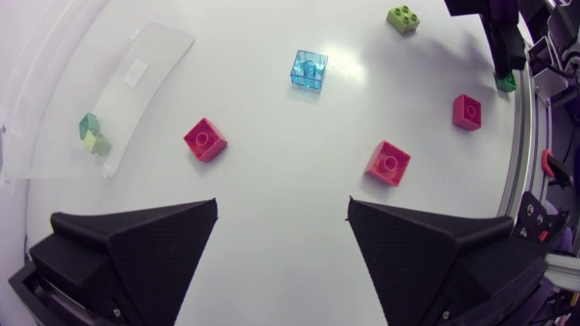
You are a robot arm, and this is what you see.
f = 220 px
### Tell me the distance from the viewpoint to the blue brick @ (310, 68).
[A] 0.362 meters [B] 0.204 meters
B

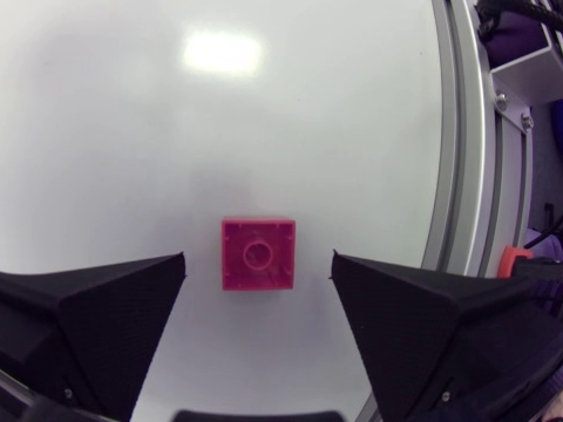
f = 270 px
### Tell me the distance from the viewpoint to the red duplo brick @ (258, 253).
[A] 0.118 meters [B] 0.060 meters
A

